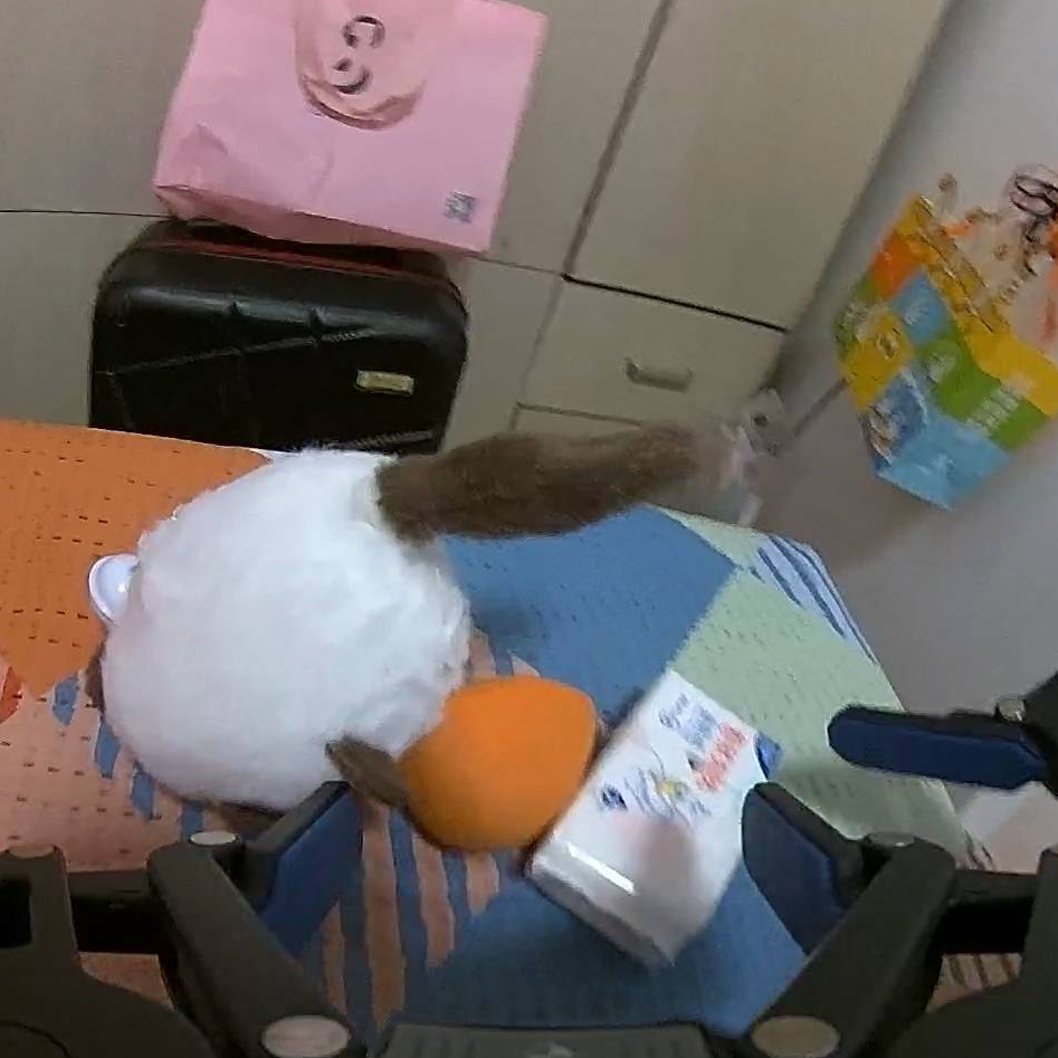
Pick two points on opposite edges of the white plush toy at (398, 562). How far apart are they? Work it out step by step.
Actual size: about 5.6 cm
Edge pixels: (389, 460), (415, 740)
Apparent size = sqrt((415 - 389)^2 + (740 - 460)^2) = 281 px
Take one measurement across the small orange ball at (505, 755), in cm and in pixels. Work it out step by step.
Actual size: about 4.8 cm
Edge pixels: (436, 843), (562, 684)
Apparent size = sqrt((562 - 436)^2 + (843 - 684)^2) = 203 px
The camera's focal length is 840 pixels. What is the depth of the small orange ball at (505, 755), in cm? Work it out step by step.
Distance from the camera = focal length * actual size / apparent size = 840 * 4.8 / 203 = 19.9 cm
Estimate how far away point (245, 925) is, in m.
0.078
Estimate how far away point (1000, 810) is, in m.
0.737
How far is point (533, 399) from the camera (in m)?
1.058
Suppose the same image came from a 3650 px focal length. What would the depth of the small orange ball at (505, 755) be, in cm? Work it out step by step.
Distance from the camera = focal length * actual size / apparent size = 3650 * 4.8 / 203 = 86.3 cm
